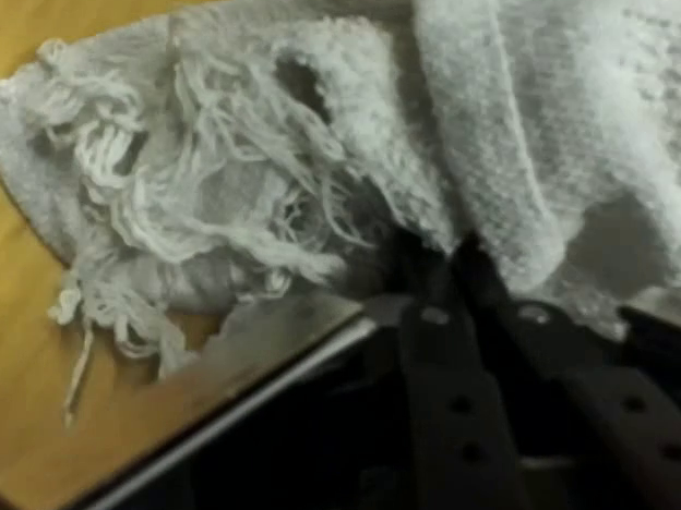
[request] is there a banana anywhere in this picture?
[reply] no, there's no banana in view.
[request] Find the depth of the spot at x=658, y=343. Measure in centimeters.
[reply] 12.4 centimetres.
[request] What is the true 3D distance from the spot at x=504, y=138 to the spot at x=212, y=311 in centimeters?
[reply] 7.4 centimetres.
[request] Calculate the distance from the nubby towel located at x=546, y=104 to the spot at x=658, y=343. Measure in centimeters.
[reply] 4.4 centimetres.
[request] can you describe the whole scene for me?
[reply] whitish, bumpy fabric fills the upper part of the view, with a tangle of frayed threads on the left and a folded edge on the right. dark gripper fingers reach in from the bottom, where it's mostly black. a yellowish surface shows along the left side, and a flat strip with a shiny edge runs diagonally across the lower left.
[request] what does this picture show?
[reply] a close-up of pale, worn fabric with lots of loose threads, right by the dark fingers of a gripper.
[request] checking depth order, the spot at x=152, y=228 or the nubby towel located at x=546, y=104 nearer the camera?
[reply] The nubby towel located at x=546, y=104.
